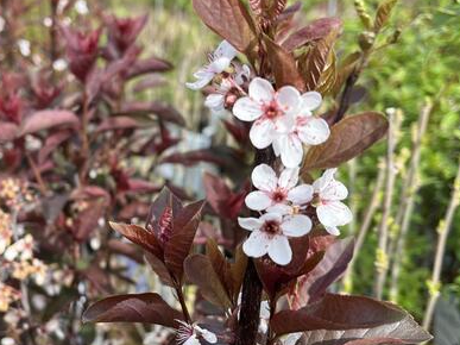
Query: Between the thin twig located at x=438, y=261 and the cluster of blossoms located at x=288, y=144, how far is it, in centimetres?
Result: The distance from the cluster of blossoms located at x=288, y=144 to the thin twig located at x=438, y=261 is 30.3 centimetres.
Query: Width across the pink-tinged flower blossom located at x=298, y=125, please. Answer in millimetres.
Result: To grasp the pink-tinged flower blossom located at x=298, y=125, the gripper must open about 21 millimetres.
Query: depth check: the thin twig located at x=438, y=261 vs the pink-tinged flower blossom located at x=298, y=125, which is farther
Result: Between the thin twig located at x=438, y=261 and the pink-tinged flower blossom located at x=298, y=125, the more distant from the lens is the thin twig.
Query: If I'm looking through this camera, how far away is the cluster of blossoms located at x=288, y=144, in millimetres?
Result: The cluster of blossoms located at x=288, y=144 appears at a camera distance of 264 millimetres.
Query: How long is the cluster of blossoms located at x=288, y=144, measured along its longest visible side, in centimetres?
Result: Based on the photo, the length of the cluster of blossoms located at x=288, y=144 is estimated at 5.8 centimetres.
